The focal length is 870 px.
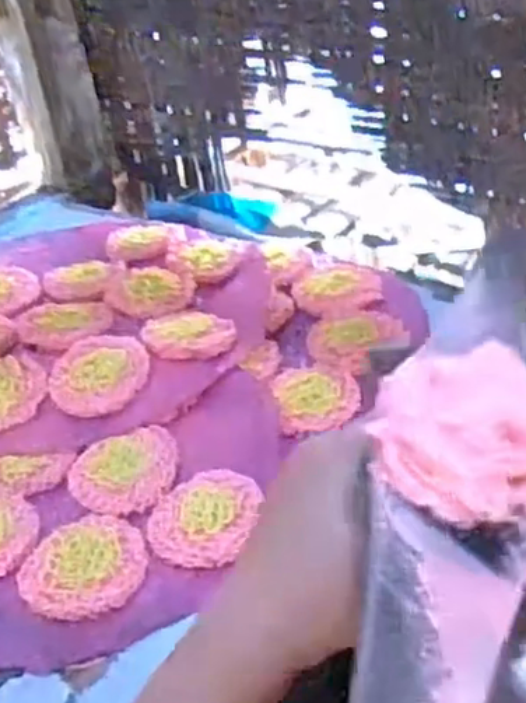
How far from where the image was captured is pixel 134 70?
3.899ft

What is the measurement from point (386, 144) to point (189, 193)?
366 mm

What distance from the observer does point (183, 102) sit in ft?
3.902

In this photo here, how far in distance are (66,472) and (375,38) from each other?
59.0 centimetres

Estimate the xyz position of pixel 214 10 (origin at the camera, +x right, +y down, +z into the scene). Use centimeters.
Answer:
(-6.0, -42.4, 106.6)

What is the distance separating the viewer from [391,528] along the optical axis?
0.838ft

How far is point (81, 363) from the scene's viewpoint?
2.343 feet

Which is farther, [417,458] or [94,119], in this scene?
[94,119]

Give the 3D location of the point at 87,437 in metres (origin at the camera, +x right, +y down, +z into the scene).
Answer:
(-0.133, 0.065, 0.671)

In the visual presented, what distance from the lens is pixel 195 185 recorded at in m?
1.272

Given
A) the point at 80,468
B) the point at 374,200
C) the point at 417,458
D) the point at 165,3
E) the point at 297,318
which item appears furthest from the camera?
the point at 374,200

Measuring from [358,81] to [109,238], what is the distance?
0.341 m

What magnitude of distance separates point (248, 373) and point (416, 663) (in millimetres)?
481

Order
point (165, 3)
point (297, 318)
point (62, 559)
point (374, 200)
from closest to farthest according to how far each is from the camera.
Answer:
1. point (62, 559)
2. point (297, 318)
3. point (165, 3)
4. point (374, 200)

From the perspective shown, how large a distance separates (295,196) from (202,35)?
0.273m

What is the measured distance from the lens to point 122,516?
0.612 m

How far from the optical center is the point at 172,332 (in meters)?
0.732

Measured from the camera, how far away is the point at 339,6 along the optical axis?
952 millimetres

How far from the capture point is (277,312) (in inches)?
31.04

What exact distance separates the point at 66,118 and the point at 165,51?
0.590 ft

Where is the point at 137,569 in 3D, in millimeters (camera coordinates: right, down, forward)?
(-80, 139, 571)

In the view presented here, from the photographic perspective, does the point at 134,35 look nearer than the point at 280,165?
Yes

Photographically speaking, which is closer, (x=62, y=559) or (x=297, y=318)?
(x=62, y=559)
